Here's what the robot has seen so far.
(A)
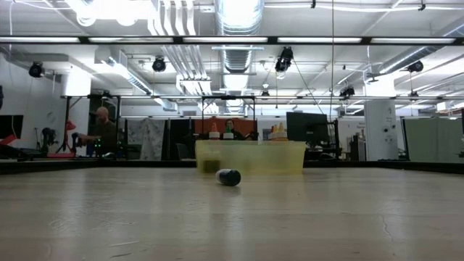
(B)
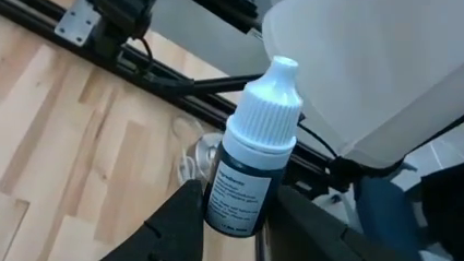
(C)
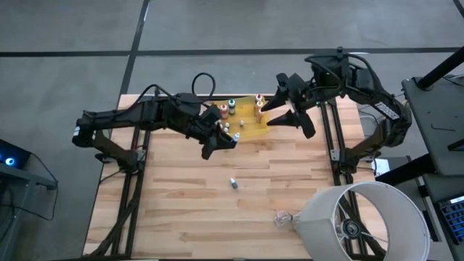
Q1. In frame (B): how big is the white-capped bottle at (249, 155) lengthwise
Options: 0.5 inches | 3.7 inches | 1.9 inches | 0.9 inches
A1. 1.9 inches

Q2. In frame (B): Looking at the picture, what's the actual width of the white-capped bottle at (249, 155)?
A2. 0.7 inches

